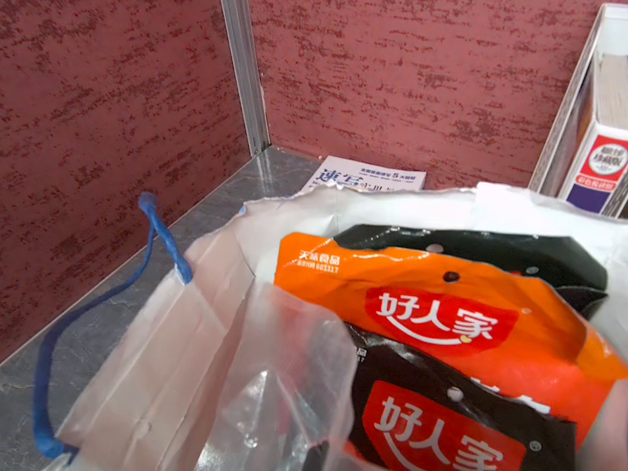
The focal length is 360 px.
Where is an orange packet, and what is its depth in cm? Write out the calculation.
Position in the image: (492, 322)
Opposite edges: (325, 237), (610, 390)
Span in pixels = sqrt((610 - 325)^2 + (390 - 237)^2) = 323 px
True span ≈ 17.4 cm
Depth = focal length * true span / span in pixels = 360 * 17.4 / 323 = 19.4 cm
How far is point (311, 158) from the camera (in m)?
0.721
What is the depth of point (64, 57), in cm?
43.9
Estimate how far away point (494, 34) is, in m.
0.464
